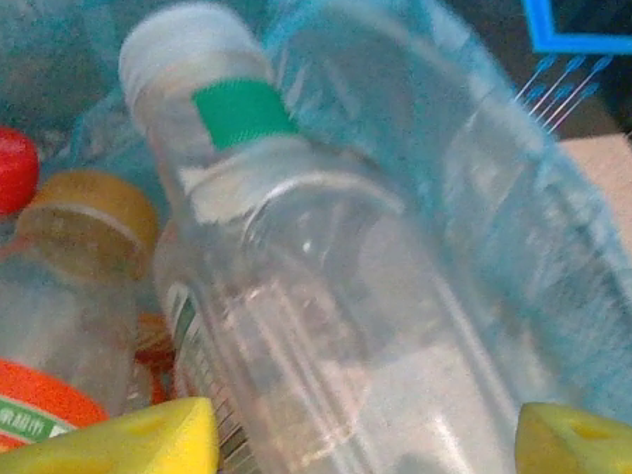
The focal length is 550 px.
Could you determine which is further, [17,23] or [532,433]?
[17,23]

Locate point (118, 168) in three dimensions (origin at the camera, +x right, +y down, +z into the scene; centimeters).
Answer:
(-6.6, -2.3, 19.0)

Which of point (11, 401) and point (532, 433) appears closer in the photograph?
point (532, 433)

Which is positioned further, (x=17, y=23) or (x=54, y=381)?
(x=17, y=23)

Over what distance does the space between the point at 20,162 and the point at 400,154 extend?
0.398 ft

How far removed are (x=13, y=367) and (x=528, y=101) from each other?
50.3cm

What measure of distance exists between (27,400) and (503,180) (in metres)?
0.14

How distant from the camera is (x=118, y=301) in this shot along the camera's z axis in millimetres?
161

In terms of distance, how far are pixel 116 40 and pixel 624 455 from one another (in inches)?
6.93

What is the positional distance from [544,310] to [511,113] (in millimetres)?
62

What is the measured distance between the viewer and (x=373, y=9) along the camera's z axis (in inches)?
6.43

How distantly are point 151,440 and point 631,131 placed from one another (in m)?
0.73

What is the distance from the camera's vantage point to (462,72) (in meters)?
0.16

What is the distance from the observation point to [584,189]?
0.534ft

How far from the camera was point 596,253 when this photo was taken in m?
0.16

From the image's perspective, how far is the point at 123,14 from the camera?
0.17m

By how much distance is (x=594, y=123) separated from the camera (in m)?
0.60

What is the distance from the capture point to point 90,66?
183mm

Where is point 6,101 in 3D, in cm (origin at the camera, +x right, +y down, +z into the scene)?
(-9.9, -4.4, 18.2)

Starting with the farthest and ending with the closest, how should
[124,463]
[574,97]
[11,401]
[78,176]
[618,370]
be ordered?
1. [574,97]
2. [78,176]
3. [618,370]
4. [11,401]
5. [124,463]

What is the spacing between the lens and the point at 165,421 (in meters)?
0.08

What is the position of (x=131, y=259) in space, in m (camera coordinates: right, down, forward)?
(-0.057, 0.007, 0.174)

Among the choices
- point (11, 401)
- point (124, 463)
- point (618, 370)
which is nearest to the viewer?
point (124, 463)
